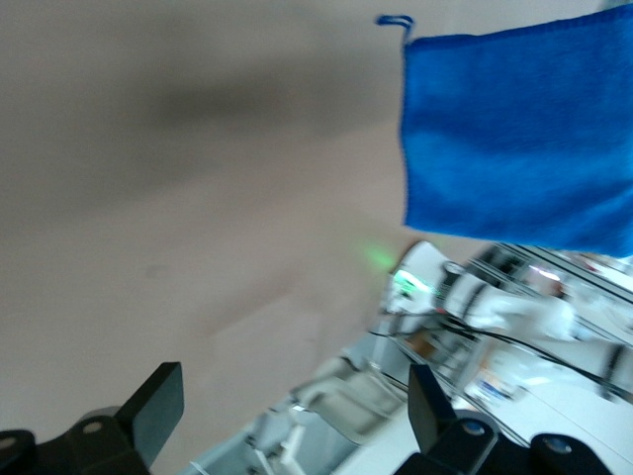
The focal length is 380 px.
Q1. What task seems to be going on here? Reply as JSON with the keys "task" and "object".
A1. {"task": "handling a cloth with a robot gripper", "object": "blue cloth"}

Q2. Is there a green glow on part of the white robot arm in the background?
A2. Yes, a green light is glowing on the white arm.

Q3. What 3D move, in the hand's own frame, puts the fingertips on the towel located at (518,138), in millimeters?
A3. right: 174 mm, then up: 134 mm, then forward: 162 mm

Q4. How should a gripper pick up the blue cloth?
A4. Pinch it by an edge or its corner loop, since it is soft and will fold and sag.

